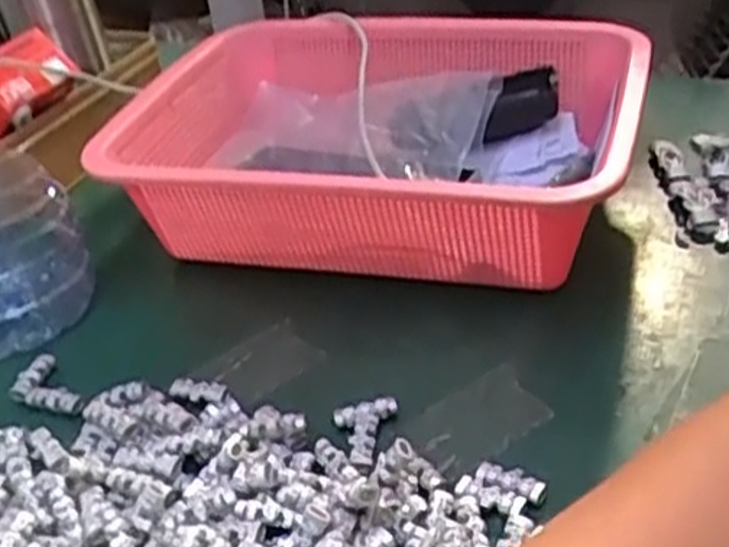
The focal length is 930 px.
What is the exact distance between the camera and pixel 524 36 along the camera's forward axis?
1.899ft

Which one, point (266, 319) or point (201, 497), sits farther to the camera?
point (266, 319)

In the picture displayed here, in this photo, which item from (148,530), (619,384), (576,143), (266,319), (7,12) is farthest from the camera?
(7,12)

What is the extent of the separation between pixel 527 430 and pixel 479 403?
0.028 m

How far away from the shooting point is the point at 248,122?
0.633 m

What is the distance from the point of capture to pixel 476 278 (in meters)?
0.494

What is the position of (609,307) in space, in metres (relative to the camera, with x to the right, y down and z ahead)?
(0.128, 0.018, 0.480)

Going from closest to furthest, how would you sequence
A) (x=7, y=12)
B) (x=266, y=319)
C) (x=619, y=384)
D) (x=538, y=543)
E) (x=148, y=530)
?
(x=538, y=543)
(x=148, y=530)
(x=619, y=384)
(x=266, y=319)
(x=7, y=12)

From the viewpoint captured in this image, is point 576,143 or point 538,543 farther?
point 576,143

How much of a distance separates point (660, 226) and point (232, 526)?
0.301 meters

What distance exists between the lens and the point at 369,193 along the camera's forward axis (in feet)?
1.495

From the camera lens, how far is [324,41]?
0.630 meters

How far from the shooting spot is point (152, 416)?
43.5 centimetres

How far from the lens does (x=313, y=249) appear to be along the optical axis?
51.6 centimetres

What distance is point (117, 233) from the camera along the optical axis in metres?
0.574

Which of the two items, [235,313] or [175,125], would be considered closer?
[235,313]

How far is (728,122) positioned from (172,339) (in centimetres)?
43.3

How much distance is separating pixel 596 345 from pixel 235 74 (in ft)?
1.069

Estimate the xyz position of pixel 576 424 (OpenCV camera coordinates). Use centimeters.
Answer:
(9.8, 7.0, 42.2)

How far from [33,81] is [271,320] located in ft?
0.770

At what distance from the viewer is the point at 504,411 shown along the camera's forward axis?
1.405 ft

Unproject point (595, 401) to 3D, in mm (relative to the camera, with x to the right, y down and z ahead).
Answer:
(108, 60, 428)

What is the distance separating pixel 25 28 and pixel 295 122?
0.681 feet
